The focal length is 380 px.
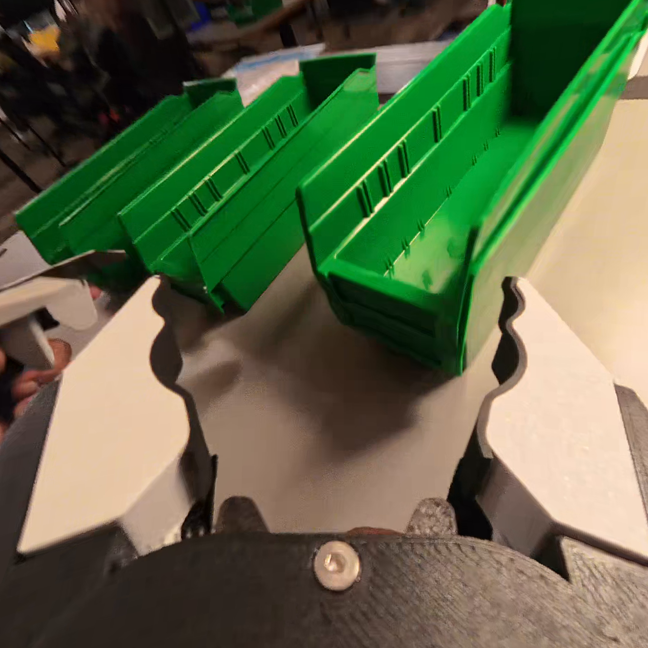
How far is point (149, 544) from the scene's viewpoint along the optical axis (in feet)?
0.220

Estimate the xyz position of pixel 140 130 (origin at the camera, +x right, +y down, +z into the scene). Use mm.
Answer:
(-230, -244, 477)

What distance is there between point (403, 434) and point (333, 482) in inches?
2.03

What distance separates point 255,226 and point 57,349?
0.185 m

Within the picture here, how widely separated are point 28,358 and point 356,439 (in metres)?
0.228

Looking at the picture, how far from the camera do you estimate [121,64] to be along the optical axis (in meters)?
1.920

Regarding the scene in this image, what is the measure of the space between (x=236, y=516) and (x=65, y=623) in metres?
0.022

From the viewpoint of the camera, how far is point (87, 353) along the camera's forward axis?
92 mm

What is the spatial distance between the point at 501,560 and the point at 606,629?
1.2 cm

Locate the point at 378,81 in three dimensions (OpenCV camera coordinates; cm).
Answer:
(8.5, -37.3, 56.4)

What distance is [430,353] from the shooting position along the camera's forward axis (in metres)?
0.226

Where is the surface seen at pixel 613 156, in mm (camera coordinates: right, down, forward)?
(256, -148, 321)

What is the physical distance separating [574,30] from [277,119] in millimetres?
284

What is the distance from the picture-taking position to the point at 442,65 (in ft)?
0.843

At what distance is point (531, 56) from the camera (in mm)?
314

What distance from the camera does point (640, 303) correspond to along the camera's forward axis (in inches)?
9.45

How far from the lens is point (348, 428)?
25.7 cm

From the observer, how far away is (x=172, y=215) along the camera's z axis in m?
0.359
